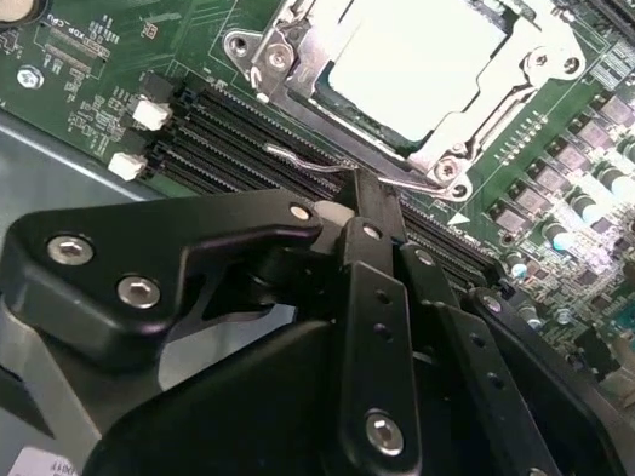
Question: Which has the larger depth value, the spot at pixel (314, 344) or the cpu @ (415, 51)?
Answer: The farther one is the cpu @ (415, 51).

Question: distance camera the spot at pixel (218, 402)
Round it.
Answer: Depth: 7cm.

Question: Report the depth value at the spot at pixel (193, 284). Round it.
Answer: That's 9cm.

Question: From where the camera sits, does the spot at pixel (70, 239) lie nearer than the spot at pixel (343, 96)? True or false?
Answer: true

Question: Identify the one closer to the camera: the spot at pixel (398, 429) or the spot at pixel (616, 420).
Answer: The spot at pixel (398, 429), I think.

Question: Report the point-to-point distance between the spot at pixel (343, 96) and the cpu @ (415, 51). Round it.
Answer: About 3cm apart.

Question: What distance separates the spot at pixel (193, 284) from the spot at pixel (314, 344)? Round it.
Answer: I get 3cm.

